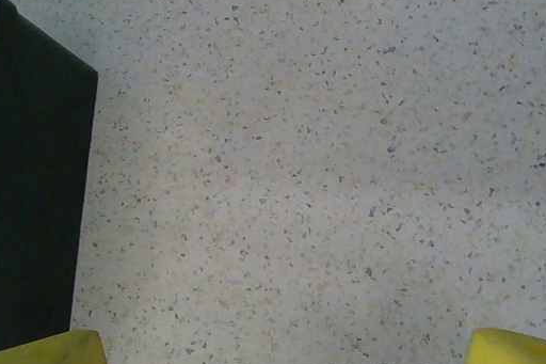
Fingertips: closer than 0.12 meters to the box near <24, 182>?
No
